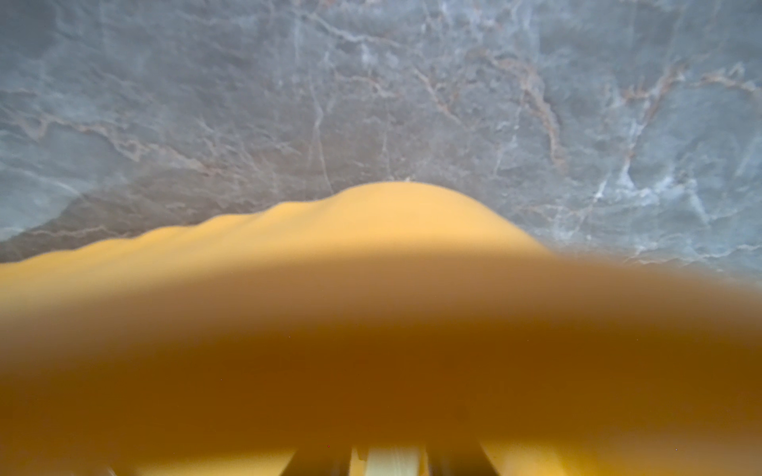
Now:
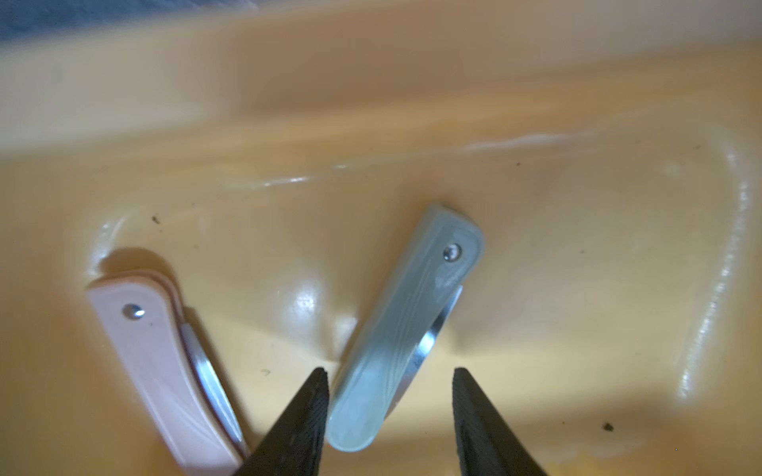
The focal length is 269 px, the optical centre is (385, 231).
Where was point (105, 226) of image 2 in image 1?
out of view
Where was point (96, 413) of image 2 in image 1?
out of view
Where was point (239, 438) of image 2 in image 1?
out of view
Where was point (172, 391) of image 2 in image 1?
out of view
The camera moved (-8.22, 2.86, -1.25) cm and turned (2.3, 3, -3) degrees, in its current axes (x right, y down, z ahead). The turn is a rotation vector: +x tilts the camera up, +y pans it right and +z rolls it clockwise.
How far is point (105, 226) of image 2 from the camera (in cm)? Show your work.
In image 1: out of view, so can't triangulate
Estimated depth ≈ 8.7 cm
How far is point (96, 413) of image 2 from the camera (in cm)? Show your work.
In image 1: out of view, so can't triangulate
Estimated depth ≈ 9.3 cm
